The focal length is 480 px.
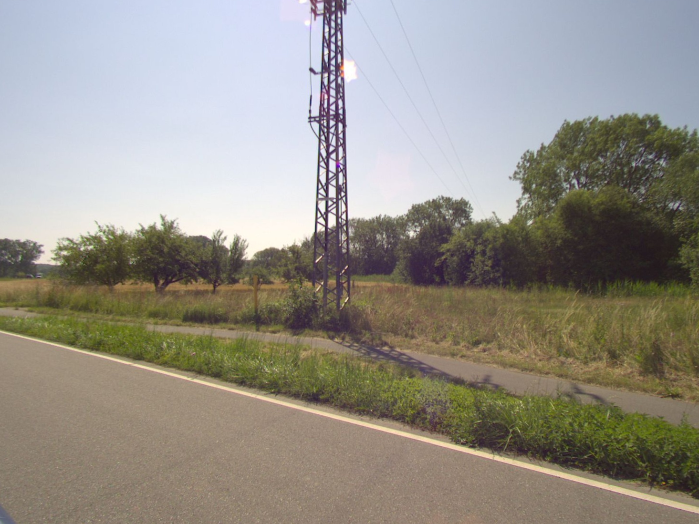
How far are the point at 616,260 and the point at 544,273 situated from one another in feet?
22.3

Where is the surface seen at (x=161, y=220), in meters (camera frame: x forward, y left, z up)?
(39.60, 15.53, 3.36)

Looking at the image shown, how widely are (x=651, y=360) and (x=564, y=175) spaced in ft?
138

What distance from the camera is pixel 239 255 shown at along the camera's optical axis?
39038 mm

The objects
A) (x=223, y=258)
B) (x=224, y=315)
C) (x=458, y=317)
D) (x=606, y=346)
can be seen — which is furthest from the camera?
(x=223, y=258)

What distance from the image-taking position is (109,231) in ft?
118

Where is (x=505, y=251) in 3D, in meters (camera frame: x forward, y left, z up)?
(37.94, -12.54, 0.83)

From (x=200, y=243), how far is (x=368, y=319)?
28.5m

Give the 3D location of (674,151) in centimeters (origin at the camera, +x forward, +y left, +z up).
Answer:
(4104, -2827, 937)

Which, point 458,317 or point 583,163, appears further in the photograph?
point 583,163

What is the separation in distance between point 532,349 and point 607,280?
87.2ft

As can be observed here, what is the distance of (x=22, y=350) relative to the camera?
1008 cm

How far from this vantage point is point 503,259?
128 ft

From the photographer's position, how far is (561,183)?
157 feet

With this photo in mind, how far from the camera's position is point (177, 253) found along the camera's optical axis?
36.9 m

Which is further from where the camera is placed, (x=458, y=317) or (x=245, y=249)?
(x=245, y=249)

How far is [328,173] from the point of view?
644 inches

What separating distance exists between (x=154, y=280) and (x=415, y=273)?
23.4 meters

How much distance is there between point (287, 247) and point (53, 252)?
1836cm

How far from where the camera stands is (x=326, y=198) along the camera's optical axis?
648 inches

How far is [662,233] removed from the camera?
117ft

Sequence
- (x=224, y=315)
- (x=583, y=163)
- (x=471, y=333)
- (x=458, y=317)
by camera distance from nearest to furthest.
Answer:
(x=471, y=333), (x=458, y=317), (x=224, y=315), (x=583, y=163)

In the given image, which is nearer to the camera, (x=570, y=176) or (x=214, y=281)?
(x=214, y=281)
